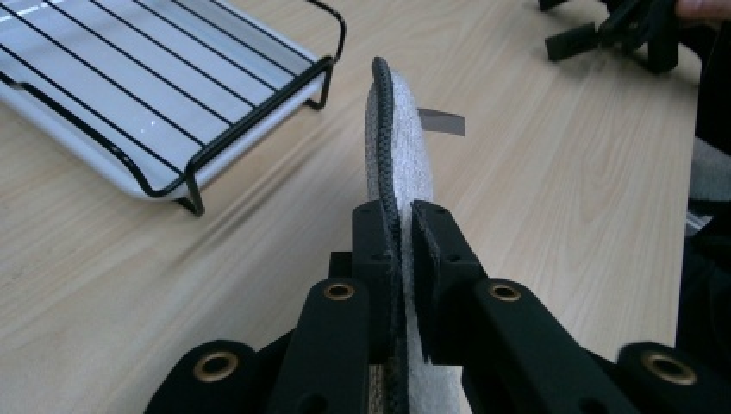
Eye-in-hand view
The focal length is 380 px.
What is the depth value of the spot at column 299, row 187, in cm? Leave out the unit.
21.6
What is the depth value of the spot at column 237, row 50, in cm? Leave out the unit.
25.6
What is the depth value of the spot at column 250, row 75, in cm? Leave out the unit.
24.7
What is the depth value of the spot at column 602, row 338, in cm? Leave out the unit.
21.0
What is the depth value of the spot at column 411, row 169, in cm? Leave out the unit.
13.1
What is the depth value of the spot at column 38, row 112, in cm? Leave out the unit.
17.3
